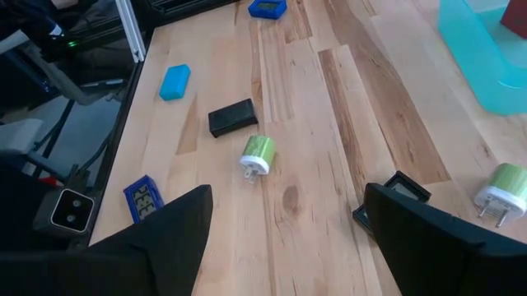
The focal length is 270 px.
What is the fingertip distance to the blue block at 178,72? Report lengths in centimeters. Around 38.7 centimeters
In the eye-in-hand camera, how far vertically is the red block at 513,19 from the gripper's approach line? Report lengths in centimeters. Up: 8.9 centimeters
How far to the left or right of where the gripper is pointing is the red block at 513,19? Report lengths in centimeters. Right: 28.0 centimeters
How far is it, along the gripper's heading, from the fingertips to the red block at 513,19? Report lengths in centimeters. Around 25.4 centimeters
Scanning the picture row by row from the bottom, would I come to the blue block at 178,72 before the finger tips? No
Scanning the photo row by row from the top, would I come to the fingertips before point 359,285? Yes
